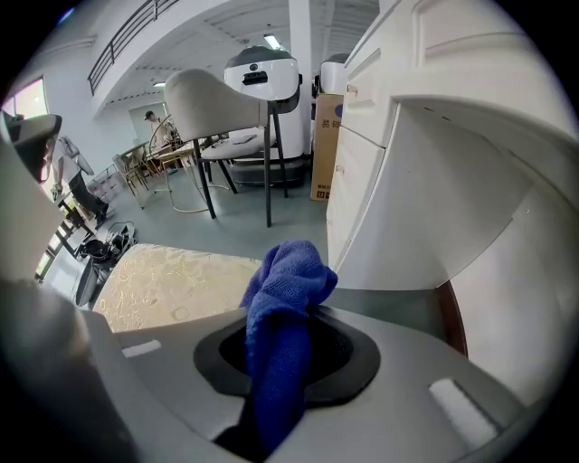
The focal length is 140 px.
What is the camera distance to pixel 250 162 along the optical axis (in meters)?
1.046

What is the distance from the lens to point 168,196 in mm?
1264

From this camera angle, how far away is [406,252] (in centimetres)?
30.2

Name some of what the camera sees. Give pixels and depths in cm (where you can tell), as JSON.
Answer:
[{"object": "blue cloth", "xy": [285, 294], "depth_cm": 8.2}, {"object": "seat", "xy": [173, 280]}]

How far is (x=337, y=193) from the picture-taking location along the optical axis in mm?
464

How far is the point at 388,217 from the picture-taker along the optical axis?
23.9 cm

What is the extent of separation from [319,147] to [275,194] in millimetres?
491

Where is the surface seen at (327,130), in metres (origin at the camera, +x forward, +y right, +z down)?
(0.629, 0.223, -0.575)

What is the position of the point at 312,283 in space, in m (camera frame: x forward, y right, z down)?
(0.095, 0.018, 0.035)

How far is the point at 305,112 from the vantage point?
966 millimetres

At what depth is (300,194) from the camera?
1.042 meters

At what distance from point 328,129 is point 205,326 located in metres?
0.886

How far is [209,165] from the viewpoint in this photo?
4.160ft

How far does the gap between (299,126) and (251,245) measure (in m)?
0.949

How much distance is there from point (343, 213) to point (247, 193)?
927 millimetres

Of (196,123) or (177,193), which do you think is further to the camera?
(177,193)

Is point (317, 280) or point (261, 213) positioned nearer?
point (317, 280)

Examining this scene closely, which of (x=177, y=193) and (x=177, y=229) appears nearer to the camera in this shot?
(x=177, y=229)
